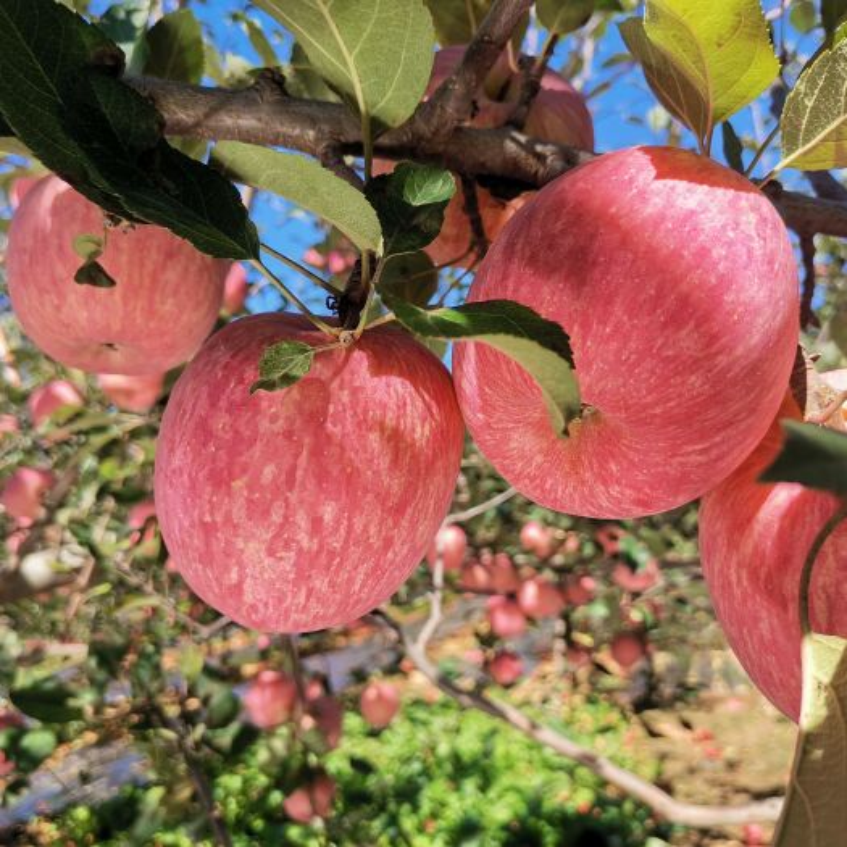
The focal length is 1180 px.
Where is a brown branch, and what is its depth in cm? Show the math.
Pixel: (563, 742)
Edge pixels: (373, 613), (773, 820)
Span in pixels = √((773 - 373)² + (820 - 613)²) = 450 px
True span ≈ 29.7 cm
Distance = focal length · true span / span in pixels = 1180 · 29.7 / 450 = 77.9 cm
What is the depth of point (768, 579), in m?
0.314
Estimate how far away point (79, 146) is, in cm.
27.8
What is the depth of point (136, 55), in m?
0.443
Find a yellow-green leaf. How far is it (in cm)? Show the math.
Pixel: (304, 187)
Edge pixels: (216, 144), (381, 229)
Span in pixels = √((381 - 216)² + (229 - 144)²) = 186 px
True span ≈ 4.6 cm
Distance = focal length · true span / span in pixels = 1180 · 4.6 / 186 = 29.2 cm
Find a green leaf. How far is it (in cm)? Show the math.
Pixel: (510, 341)
Edge pixels: (384, 296), (578, 384)
Span in pixels = √((578 - 384)² + (384 - 296)²) = 213 px
True span ≈ 4.7 cm
Distance = focal length · true span / span in pixels = 1180 · 4.7 / 213 = 26.0 cm
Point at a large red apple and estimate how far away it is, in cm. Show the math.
Pixel: (638, 331)
Edge pixels: (567, 512), (709, 160)
Span in pixels = √((709 - 567)² + (512 - 160)²) = 380 px
True span ≈ 9.7 cm
Distance = focal length · true span / span in pixels = 1180 · 9.7 / 380 = 30.1 cm
